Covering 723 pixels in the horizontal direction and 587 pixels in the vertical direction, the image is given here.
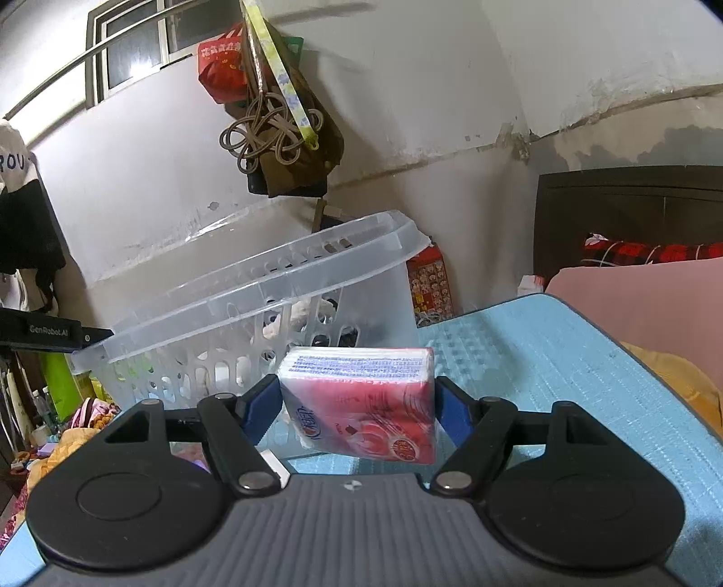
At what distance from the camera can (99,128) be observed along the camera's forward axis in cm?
84.3

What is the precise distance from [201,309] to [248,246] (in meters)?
0.92

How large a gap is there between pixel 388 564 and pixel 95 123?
143.2 centimetres

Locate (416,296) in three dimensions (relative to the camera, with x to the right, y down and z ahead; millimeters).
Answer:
(194, -14, 1076)

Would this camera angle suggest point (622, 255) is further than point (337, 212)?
No

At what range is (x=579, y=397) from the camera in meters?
0.17

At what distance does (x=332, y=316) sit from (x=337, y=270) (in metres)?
0.03

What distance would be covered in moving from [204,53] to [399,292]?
1.00 meters

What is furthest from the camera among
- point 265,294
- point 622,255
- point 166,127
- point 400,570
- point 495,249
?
point 495,249

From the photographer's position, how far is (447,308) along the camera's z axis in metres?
1.11

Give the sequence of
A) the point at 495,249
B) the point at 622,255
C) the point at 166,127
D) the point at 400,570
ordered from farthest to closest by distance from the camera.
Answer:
the point at 495,249 > the point at 166,127 > the point at 622,255 > the point at 400,570

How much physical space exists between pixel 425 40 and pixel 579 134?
625 mm

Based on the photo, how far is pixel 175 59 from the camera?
87.2cm

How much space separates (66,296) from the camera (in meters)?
0.95

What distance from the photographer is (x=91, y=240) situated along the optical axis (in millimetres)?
931

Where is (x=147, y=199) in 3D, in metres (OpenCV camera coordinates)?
(-0.696, -0.337, 0.939)

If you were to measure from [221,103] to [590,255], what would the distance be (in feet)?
3.82

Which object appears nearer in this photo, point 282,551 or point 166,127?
point 282,551

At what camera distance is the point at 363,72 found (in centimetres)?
93.9

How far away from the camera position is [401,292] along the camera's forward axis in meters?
0.18

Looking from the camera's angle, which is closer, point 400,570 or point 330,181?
point 400,570

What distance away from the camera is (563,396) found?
17.9 centimetres

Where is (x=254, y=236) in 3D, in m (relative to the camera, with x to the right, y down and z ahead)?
(-0.320, -0.202, 1.016)
